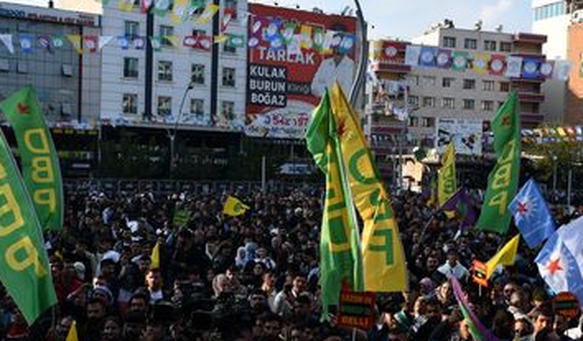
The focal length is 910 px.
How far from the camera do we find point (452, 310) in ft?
31.3

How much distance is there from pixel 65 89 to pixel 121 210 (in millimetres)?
32329

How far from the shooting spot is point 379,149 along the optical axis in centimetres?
7281

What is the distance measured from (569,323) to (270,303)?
330 cm

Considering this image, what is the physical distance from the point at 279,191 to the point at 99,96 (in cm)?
1790

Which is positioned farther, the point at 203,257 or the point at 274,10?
the point at 274,10

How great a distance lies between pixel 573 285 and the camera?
1026 centimetres

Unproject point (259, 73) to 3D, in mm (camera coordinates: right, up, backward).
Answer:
(-2095, 6327, -59588)

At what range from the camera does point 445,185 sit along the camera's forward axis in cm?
1938

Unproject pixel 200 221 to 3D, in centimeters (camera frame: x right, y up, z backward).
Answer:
(-209, -117, -2076)

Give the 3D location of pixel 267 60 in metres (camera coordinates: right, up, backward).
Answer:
(-1.56, 7.20, -59.77)

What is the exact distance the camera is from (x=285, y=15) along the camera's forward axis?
65.9 meters

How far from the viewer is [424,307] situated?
9538 mm

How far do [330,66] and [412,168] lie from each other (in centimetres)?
1133

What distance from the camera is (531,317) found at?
349 inches

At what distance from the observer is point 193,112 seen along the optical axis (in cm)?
5695

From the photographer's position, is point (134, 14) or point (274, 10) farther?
point (274, 10)

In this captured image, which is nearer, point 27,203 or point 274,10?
point 27,203

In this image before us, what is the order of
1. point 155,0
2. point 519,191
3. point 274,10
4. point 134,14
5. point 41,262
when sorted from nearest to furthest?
point 41,262 → point 519,191 → point 155,0 → point 134,14 → point 274,10

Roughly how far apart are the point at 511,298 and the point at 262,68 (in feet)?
165

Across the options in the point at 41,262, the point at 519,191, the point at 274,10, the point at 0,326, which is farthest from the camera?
the point at 274,10

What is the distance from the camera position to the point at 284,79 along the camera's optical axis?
60.7m

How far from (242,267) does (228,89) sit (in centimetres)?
4470
